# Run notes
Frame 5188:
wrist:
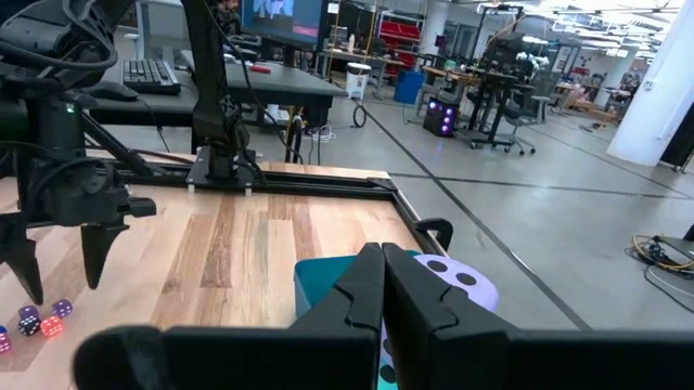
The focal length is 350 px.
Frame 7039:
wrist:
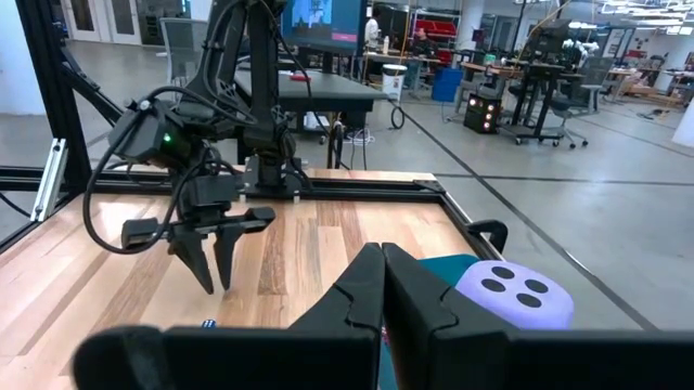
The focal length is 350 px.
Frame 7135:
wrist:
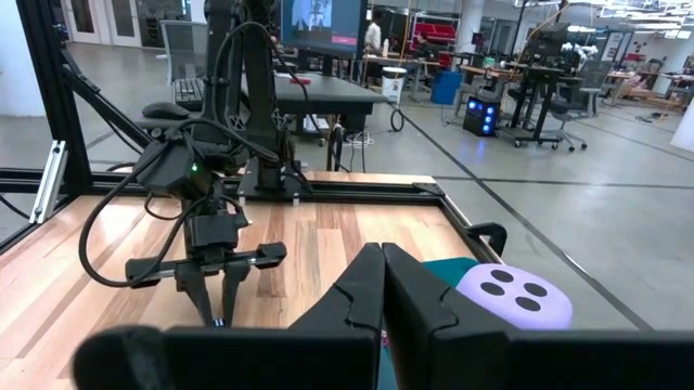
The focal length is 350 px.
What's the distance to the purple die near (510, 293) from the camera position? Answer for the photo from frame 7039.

0.9 feet

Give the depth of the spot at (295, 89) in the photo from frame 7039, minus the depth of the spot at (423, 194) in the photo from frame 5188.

-6.1 feet

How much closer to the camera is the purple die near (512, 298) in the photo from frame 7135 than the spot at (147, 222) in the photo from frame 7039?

0.4 feet

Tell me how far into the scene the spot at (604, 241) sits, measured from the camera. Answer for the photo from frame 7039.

8.0 feet

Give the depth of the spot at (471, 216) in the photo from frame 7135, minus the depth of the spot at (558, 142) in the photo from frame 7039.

-7.0 feet

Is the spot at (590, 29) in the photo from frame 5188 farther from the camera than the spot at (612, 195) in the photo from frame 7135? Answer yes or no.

yes

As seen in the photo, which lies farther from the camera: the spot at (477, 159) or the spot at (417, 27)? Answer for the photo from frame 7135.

the spot at (417, 27)

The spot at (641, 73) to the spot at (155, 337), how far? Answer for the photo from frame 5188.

22.8 feet

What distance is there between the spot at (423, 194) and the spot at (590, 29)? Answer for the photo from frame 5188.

14.3 feet

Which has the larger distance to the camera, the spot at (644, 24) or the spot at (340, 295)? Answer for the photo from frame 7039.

the spot at (644, 24)

